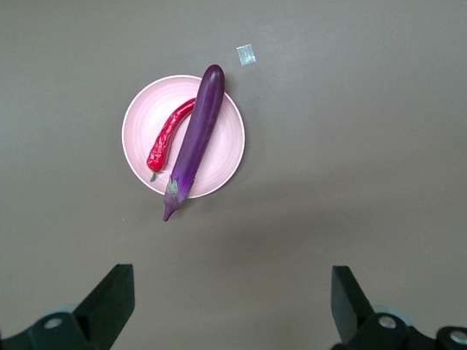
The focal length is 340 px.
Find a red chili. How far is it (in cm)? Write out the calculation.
Pixel: (159, 151)
Edges: (151, 168), (186, 101)
Apparent span = sqrt((186 - 151)^2 + (168 - 101)^2) = 76 px
Actual span: about 12.1 cm
Distance from the camera = focal length * actual span / apparent span = 340 * 12.1 / 76 = 54.1 cm
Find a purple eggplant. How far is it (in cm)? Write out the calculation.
Pixel: (205, 112)
Edges: (171, 214), (219, 66)
Apparent span = sqrt((219 - 171)^2 + (214 - 66)^2) = 156 px
Actual span: about 24.6 cm
Distance from the camera = focal length * actual span / apparent span = 340 * 24.6 / 156 = 53.6 cm
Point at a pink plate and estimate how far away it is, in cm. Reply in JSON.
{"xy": [147, 112], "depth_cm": 54.6}
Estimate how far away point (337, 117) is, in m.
0.549
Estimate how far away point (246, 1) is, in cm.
53.6
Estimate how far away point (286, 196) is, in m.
0.565
